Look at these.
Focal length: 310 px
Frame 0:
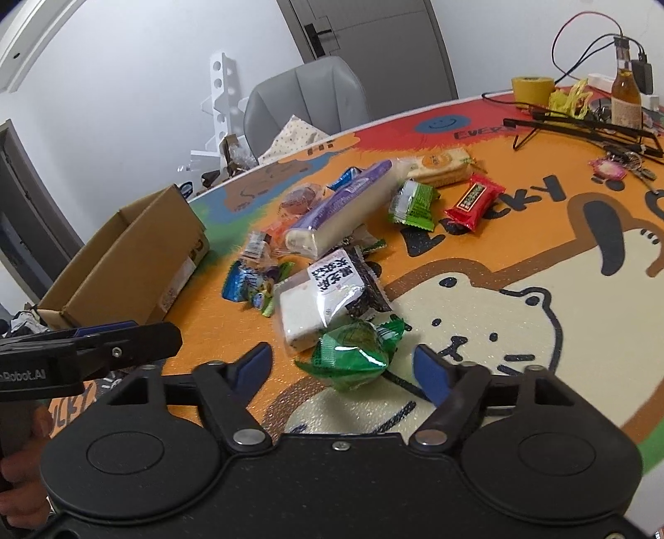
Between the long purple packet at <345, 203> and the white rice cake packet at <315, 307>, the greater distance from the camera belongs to the long purple packet.
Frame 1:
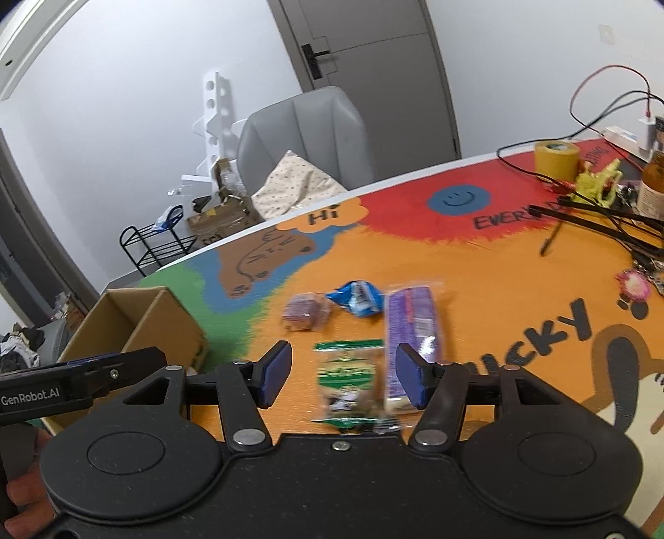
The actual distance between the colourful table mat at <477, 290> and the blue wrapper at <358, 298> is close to twelve centimetres.
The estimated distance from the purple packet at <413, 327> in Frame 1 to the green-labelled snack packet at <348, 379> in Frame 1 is seven centimetres.
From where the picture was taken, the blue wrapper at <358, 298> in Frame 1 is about thirty centimetres away.
